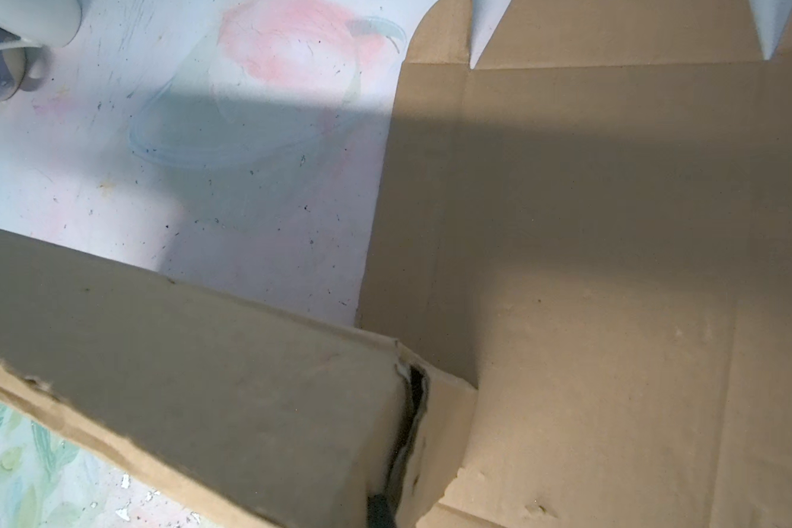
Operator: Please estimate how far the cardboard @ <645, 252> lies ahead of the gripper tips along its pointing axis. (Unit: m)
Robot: approx. 0.148 meters
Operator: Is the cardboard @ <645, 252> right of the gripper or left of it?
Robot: right
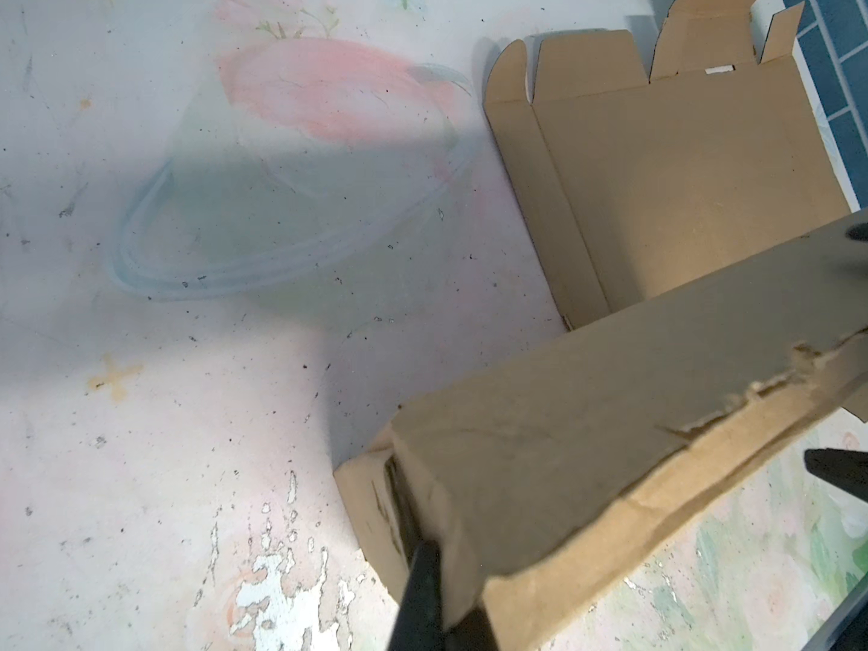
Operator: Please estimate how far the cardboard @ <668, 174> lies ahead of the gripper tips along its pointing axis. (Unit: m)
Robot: approx. 0.355 meters
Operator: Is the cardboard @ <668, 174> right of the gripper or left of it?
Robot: right
